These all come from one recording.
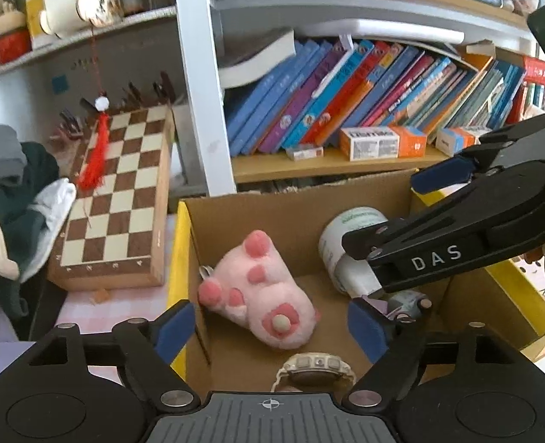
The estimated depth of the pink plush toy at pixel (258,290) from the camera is 260 mm.
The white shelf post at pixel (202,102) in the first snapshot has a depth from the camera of 398 mm.
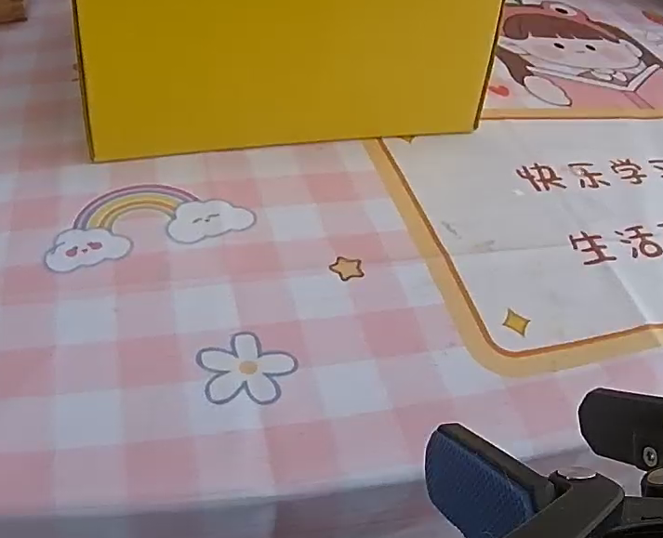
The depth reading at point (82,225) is 330 mm.
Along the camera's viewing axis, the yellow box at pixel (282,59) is 358 mm out.
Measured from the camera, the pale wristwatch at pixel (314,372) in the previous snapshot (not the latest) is 214 mm away.
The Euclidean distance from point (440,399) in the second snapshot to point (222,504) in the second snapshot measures 98 mm.
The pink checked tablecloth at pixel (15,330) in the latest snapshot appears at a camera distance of 276 mm.
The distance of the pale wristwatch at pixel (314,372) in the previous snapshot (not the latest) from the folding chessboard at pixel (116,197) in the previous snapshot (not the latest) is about 306 mm.
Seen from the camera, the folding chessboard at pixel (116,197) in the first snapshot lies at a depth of 366 mm.
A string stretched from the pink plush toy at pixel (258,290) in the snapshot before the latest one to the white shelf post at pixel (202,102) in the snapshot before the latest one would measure 267 mm.
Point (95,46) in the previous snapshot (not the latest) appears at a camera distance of 562 mm.
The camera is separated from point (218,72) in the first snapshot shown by 416 mm.
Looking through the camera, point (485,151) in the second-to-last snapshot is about 163 mm away.
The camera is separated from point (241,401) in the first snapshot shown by 60 mm.
